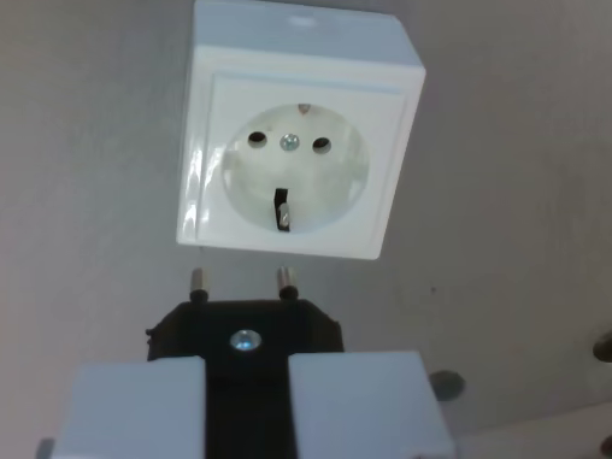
required jaw opening for the white square socket (millimeters) ... 60
estimated depth of the white square socket (millimeters) ... 190
